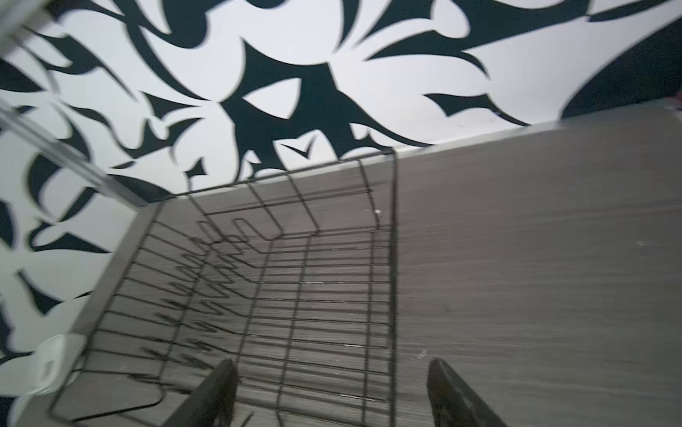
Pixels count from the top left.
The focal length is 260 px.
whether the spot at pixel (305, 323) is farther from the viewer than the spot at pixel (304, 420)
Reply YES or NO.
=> YES
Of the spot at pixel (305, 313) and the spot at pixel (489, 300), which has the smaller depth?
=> The spot at pixel (489, 300)
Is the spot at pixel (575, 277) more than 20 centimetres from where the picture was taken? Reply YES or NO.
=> YES
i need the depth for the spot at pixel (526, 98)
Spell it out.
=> Forty-three centimetres
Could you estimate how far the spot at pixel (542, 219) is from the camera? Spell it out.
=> Thirty-five centimetres
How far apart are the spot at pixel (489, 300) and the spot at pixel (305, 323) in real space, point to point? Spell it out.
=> Twenty-five centimetres
